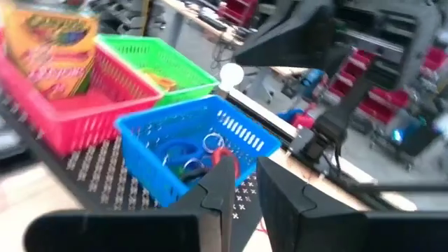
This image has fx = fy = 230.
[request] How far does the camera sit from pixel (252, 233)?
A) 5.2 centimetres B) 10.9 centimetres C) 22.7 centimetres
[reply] C
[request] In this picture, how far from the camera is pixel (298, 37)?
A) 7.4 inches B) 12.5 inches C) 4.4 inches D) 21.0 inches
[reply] A
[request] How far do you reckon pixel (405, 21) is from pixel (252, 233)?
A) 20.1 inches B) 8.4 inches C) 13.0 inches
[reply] B
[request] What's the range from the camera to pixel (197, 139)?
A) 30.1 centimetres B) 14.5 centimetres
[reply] A
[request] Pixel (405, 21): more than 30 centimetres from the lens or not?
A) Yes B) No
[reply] B
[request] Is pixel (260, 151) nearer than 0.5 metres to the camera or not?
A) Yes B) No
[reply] A
